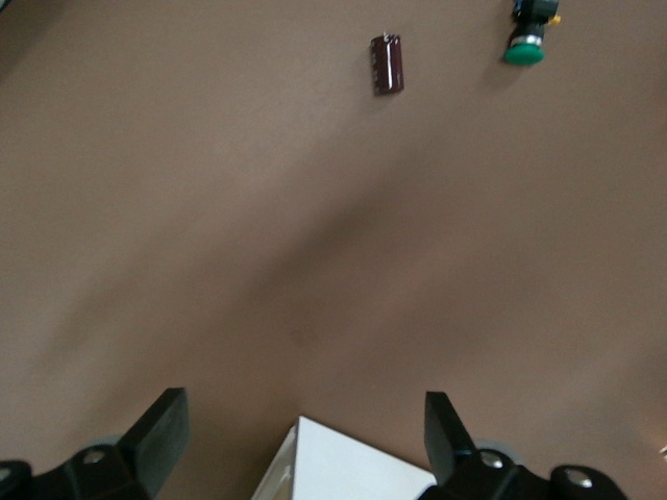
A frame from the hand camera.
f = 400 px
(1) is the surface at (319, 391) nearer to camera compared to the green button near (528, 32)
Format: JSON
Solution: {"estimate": false}
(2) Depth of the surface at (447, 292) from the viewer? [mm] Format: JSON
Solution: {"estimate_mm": 490}
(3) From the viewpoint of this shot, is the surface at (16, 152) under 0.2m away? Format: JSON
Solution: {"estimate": false}
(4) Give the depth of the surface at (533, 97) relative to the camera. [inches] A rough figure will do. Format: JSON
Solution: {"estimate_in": 17}
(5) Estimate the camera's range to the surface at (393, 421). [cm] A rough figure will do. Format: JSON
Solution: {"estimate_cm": 53}
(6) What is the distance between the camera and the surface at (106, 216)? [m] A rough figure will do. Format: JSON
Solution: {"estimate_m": 0.45}
